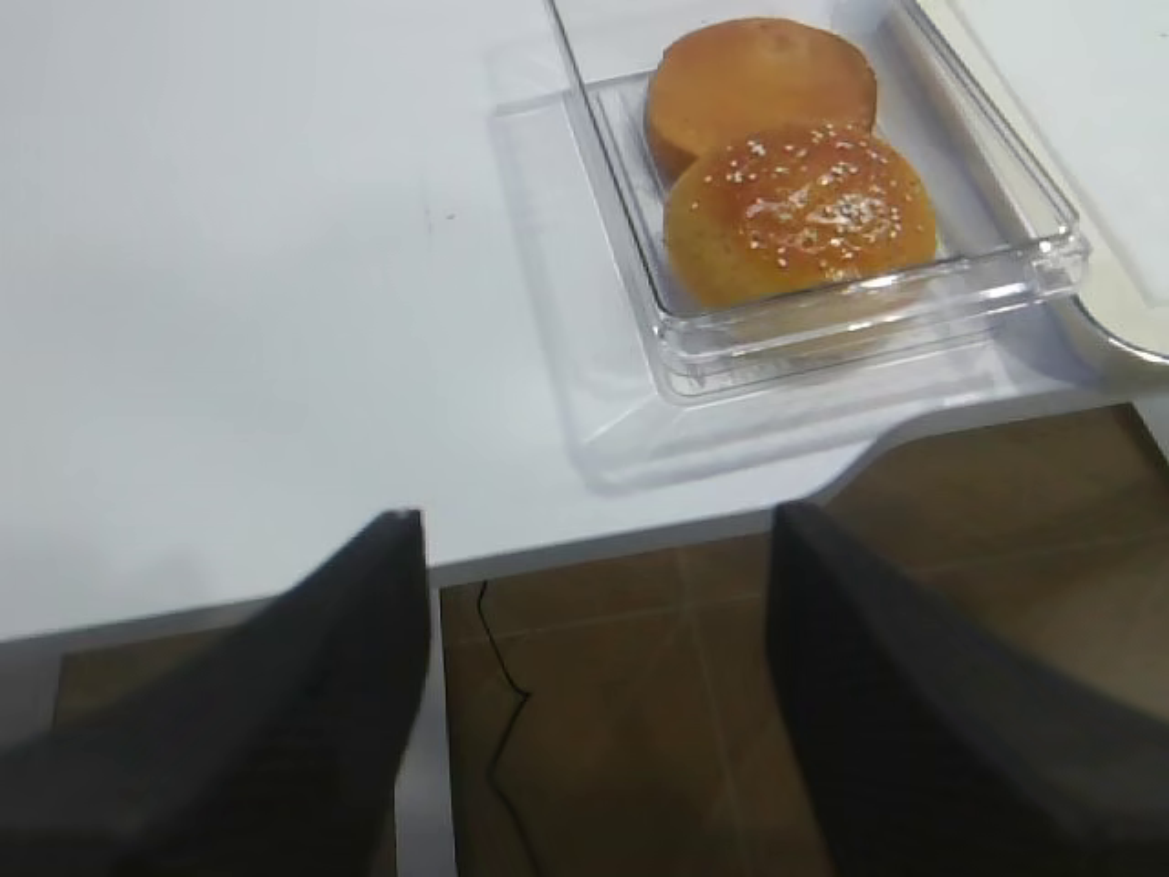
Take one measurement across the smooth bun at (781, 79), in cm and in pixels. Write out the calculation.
Physical span ≈ 9.1 cm
Edge pixels: (648, 113), (864, 58)
Span in the image = √((864 - 648)² + (113 - 58)²) = 223 px
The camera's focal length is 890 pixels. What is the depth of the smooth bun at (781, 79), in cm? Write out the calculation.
Distance = focal length · physical span / span in the image = 890 · 9.1 / 223 = 36.3 cm
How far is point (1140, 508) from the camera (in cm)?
113.7
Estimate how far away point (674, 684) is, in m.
1.062
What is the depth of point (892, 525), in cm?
115.1
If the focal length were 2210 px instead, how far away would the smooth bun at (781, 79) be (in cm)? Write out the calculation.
Distance = focal length · physical span / span in the image = 2210 · 9.1 / 223 = 90.2 cm
